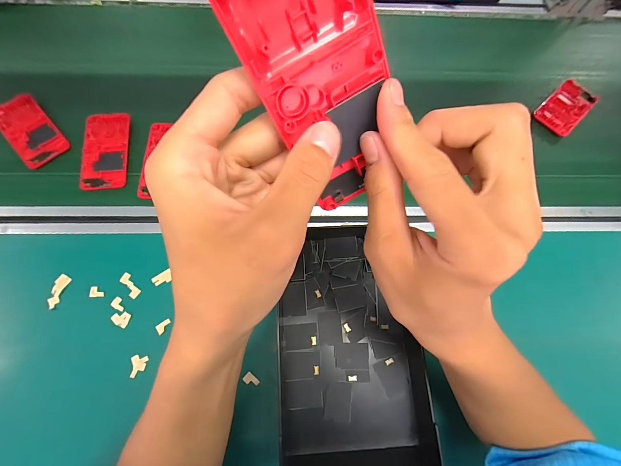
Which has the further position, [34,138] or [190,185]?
[34,138]

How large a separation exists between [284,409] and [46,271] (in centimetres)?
93.6

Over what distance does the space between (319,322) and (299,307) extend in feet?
0.103

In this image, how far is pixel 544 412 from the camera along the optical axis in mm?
248

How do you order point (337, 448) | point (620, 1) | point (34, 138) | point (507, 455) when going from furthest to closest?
point (620, 1)
point (34, 138)
point (337, 448)
point (507, 455)

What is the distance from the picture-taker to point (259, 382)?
0.352 m

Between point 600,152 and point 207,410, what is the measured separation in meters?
0.770

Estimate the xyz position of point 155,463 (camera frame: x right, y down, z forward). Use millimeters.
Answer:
(-109, 162, 205)

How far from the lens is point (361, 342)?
35.8 centimetres

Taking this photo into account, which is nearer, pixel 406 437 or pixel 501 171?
pixel 501 171

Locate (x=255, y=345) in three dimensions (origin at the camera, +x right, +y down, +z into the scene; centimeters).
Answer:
(-6.8, 13.9, 36.2)

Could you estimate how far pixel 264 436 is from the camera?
338 millimetres

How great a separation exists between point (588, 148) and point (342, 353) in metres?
0.634

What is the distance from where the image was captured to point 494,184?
0.443ft

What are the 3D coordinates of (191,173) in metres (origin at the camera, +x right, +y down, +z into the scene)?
(-0.050, -0.025, 0.124)

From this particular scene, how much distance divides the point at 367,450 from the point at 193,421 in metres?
0.236

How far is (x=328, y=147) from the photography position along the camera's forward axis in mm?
139

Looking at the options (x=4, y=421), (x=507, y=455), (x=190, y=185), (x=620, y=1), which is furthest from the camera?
(x=4, y=421)

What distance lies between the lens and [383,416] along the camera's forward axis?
1.104 feet

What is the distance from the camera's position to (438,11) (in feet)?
1.824

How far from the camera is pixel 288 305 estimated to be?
36.5 cm

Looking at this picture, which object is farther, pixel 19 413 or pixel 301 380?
pixel 19 413

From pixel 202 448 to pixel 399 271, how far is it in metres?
0.197
